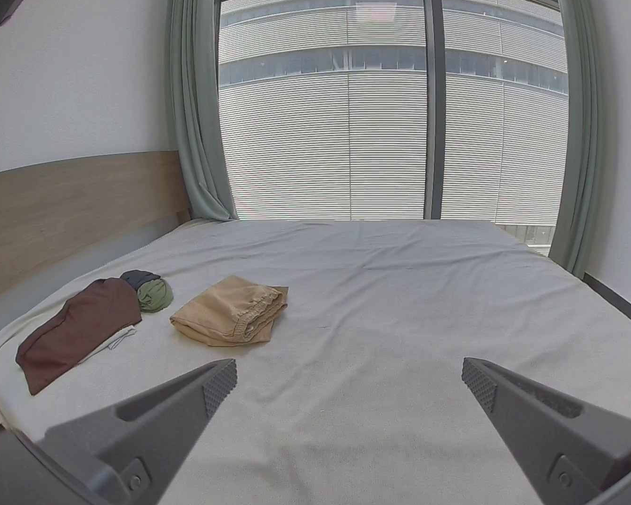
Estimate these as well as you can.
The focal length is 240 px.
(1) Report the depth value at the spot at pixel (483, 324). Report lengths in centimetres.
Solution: 46.8cm
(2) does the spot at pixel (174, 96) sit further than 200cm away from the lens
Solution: No
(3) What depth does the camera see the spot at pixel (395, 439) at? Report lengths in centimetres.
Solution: 28.3cm
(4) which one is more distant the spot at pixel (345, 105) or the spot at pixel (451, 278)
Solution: The spot at pixel (345, 105)
